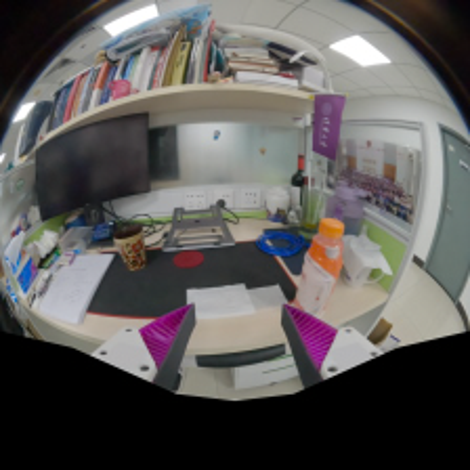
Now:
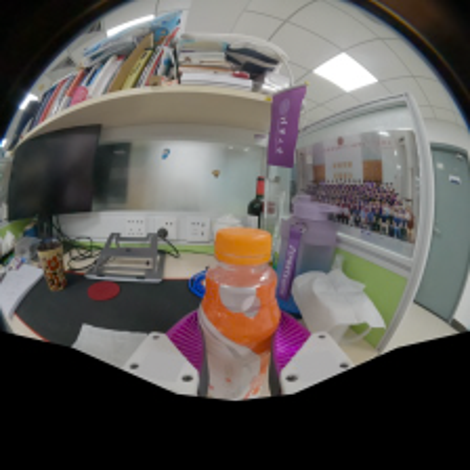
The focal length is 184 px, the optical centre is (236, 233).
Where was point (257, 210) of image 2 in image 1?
[299, 182]
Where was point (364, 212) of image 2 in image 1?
[381, 197]
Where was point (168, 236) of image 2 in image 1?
[226, 205]
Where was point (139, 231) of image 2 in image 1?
[200, 204]
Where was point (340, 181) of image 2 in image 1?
[367, 172]
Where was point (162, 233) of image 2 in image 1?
[221, 204]
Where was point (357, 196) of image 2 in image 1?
[378, 185]
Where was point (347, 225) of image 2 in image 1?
[370, 204]
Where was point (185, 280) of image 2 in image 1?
[252, 241]
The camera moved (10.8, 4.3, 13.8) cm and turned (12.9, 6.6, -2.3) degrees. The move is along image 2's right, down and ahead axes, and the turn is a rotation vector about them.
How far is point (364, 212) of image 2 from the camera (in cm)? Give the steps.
In image 1: (381, 197)
Lens distortion: too large to triangulate
Estimated depth: about 25.9 cm
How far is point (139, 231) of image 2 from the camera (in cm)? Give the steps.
In image 1: (200, 204)
Lens distortion: too large to triangulate
Estimated depth: about 58.4 cm
